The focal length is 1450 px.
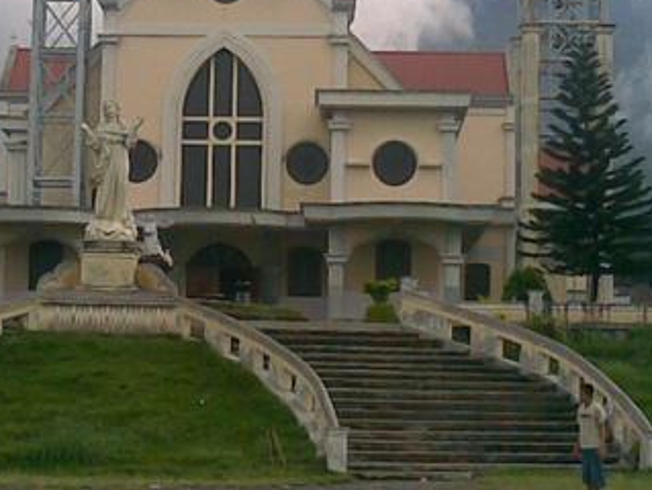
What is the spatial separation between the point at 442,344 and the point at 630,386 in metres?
3.36

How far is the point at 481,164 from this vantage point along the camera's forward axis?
41.9 metres

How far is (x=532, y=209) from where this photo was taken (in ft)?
128

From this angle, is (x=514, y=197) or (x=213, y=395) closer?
(x=213, y=395)

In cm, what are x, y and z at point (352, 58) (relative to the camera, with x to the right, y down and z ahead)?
(72, -510, 3963)

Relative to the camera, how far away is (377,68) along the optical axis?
3955 cm

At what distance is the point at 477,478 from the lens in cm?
1765

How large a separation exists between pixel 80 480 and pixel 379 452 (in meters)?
4.06

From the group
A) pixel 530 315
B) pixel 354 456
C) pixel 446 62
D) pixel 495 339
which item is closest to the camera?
pixel 354 456

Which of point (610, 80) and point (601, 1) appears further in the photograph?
point (601, 1)

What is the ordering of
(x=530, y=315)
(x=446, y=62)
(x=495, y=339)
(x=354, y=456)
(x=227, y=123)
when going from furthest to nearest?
(x=446, y=62) > (x=227, y=123) > (x=530, y=315) > (x=495, y=339) > (x=354, y=456)

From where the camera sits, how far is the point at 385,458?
1861 centimetres

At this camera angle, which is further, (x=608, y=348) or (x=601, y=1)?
(x=601, y=1)

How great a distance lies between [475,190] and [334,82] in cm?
578

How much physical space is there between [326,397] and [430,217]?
16.5m

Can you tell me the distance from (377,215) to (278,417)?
48.9ft

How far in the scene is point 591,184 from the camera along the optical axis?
3683 cm

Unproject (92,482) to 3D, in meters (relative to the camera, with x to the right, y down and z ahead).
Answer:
(-2.66, 2.72, 16.46)

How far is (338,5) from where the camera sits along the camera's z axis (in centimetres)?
3884

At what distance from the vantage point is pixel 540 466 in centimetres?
1879

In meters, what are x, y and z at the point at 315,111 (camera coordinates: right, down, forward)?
(-0.27, -3.55, 38.49)

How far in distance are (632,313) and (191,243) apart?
12.4 metres

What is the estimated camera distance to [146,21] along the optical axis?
38.8m
